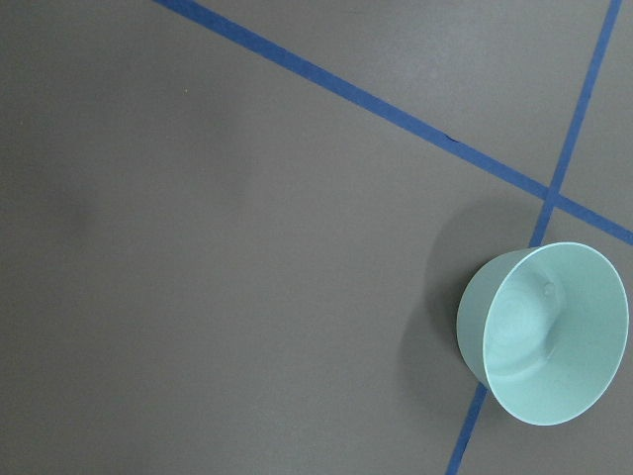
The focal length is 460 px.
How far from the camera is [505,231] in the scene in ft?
1.08

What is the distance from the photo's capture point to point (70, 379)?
252 millimetres

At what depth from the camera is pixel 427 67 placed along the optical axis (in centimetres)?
30.1

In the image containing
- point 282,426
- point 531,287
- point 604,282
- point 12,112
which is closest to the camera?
point 12,112

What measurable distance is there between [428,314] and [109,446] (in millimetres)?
214

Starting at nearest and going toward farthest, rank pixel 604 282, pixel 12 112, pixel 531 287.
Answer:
pixel 12 112
pixel 604 282
pixel 531 287

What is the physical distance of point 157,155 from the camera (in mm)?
257

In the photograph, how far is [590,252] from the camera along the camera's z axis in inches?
11.77

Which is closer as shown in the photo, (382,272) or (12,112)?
(12,112)

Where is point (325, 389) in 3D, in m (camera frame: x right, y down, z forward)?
(0.006, 0.097, 0.298)

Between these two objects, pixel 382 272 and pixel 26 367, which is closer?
pixel 26 367

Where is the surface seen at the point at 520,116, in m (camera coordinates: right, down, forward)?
(0.145, -0.087, 0.325)

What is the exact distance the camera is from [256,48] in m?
0.27

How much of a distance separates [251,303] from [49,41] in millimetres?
178

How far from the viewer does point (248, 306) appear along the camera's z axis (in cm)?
27.9

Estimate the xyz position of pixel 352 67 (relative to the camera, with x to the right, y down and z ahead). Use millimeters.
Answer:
(22, -107, 286)

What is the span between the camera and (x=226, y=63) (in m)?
0.26

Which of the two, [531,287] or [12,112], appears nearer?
[12,112]

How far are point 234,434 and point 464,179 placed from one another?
0.22m

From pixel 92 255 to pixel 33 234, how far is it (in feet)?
0.10

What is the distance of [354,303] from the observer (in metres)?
0.30

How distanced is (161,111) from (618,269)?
0.36 metres

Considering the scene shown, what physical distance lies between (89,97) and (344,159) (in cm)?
14.8
